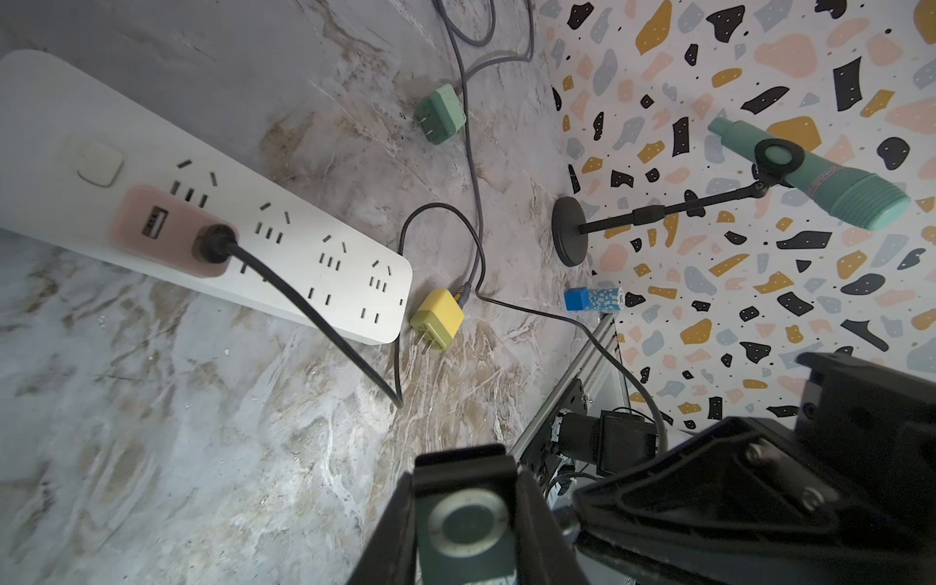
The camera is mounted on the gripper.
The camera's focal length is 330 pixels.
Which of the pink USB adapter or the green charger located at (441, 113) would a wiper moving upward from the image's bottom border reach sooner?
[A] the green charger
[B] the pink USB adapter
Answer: B
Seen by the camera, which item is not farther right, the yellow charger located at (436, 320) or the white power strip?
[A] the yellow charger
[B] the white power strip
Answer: B
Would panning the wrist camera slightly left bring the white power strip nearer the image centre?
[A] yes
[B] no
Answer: A
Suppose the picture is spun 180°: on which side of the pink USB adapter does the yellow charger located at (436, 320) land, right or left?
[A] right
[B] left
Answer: B
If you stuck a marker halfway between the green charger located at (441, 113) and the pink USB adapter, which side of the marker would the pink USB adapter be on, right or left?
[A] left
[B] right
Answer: A
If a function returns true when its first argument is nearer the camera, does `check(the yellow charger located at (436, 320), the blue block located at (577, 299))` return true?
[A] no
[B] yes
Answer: B
